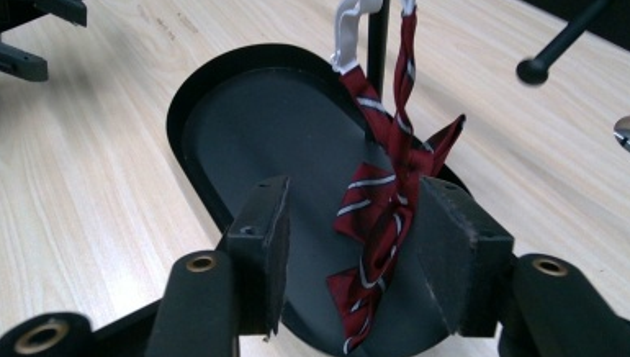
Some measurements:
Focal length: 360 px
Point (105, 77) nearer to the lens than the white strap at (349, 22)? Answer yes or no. No
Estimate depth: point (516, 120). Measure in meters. The depth is 0.307 meters.
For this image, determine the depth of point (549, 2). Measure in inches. Point (549, 2) sits about 4.7 inches away.
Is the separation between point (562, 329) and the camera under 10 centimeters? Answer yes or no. Yes
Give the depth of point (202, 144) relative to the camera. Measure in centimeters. Depth: 32.0 centimeters.
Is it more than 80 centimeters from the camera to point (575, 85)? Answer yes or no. No
